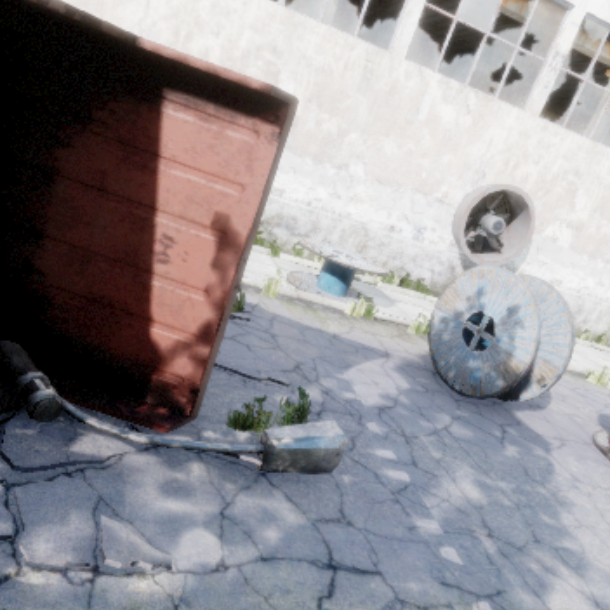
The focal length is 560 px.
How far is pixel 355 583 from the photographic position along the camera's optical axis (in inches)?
163

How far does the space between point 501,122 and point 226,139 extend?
12166 mm

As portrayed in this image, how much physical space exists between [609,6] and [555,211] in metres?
5.14

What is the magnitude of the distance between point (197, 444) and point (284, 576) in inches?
52.7

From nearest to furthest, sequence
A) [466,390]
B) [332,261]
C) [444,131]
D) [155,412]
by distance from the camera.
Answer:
[155,412], [466,390], [332,261], [444,131]

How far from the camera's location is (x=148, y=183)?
4.69 m

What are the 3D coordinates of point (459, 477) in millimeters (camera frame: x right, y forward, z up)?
(1742, 6301, -1965)

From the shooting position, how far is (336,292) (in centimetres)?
1211

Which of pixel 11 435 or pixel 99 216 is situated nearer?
pixel 11 435

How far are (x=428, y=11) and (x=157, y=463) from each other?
2701cm

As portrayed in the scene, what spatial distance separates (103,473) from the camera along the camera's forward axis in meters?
4.29

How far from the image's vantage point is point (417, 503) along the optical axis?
5480 mm

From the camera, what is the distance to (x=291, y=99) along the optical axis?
4476 millimetres

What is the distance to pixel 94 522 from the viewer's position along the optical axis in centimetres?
380

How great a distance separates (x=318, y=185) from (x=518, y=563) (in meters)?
10.7

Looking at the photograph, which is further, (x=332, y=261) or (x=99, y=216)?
(x=332, y=261)

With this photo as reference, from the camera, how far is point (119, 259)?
4875 mm

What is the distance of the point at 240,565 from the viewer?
3.89 m

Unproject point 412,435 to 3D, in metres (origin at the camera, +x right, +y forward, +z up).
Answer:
(1.33, 6.91, -1.64)

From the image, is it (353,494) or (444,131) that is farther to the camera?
(444,131)

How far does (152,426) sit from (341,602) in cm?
221

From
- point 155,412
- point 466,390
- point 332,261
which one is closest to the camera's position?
point 155,412

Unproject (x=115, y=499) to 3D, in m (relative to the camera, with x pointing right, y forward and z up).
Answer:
(-1.42, 4.07, -1.46)
